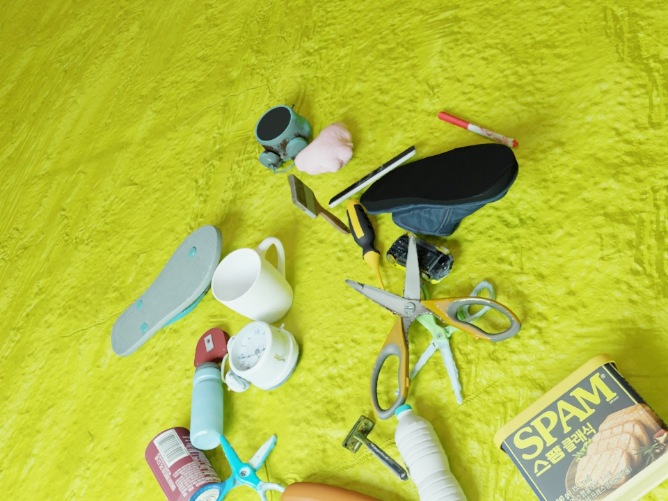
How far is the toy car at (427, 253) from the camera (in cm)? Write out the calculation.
Edges: (392, 243), (449, 272)
Actual span across the line of sight ≈ 8.1 cm
Span in pixels = √((449 − 392)² + (272 − 243)²) = 64 px
Focal length ≈ 640 px
Depth = focal length × actual span / span in pixels = 640 × 8.1 / 64 = 81.0 cm
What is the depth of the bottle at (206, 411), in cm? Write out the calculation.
Edges: (206, 362), (206, 449)
Actual span across the line of sight ≈ 11.5 cm
Span in pixels = 449 − 362 = 87 px
Depth = focal length × actual span / span in pixels = 640 × 11.5 / 87 = 84.6 cm
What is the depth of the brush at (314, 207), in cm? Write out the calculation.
Edges: (288, 175), (347, 234)
Actual span across the line of sight ≈ 11.1 cm
Span in pixels = √((347 − 288)² + (234 − 175)²) = 83 px
Depth = focal length × actual span / span in pixels = 640 × 11.1 / 83 = 85.6 cm
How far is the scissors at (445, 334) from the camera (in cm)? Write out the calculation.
Edges: (491, 284), (456, 399)
Actual span across the line of sight ≈ 14.1 cm
Span in pixels = √((491 − 456)² + (399 − 284)²) = 120 px
Depth = focal length × actual span / span in pixels = 640 × 14.1 / 120 = 75.2 cm
